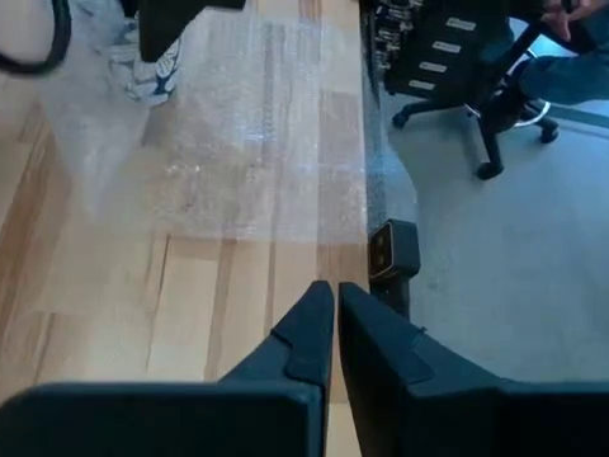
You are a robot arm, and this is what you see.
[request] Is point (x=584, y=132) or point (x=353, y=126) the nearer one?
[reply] Point (x=353, y=126)
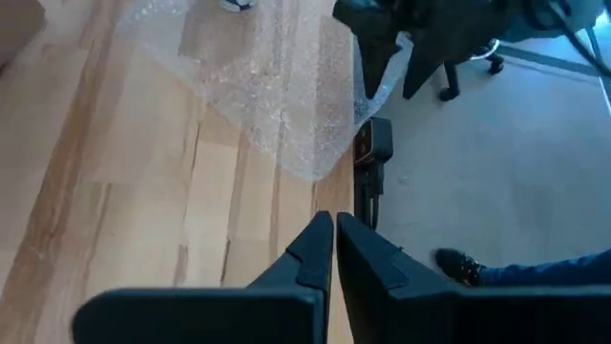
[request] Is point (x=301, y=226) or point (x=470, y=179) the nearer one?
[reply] Point (x=301, y=226)
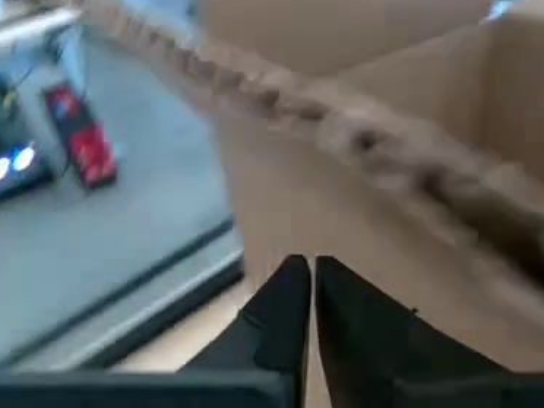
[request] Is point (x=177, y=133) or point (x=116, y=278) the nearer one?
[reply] Point (x=116, y=278)
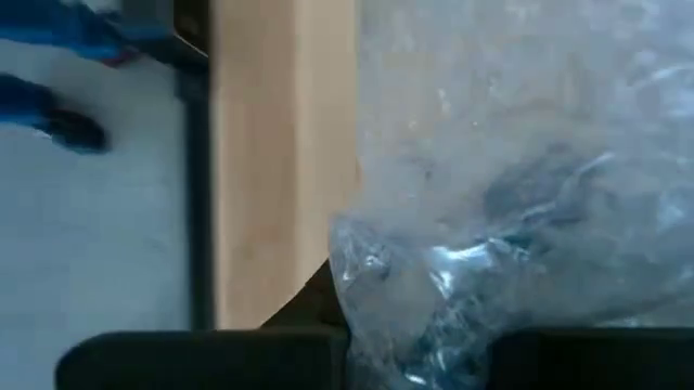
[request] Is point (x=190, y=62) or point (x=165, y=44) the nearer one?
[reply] Point (x=165, y=44)
